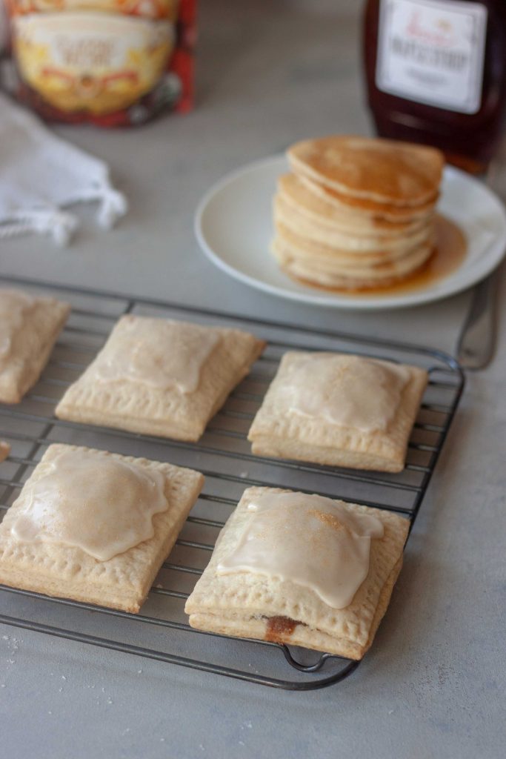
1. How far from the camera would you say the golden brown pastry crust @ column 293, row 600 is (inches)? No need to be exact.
Roughly 22 inches
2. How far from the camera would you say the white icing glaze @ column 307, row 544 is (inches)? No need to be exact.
Roughly 23 inches
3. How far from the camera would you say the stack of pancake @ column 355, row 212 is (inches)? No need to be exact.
Roughly 30 inches
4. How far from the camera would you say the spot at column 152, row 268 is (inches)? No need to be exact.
Roughly 34 inches
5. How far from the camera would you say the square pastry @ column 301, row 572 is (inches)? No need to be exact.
Roughly 23 inches
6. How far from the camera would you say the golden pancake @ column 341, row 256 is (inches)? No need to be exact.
Roughly 31 inches
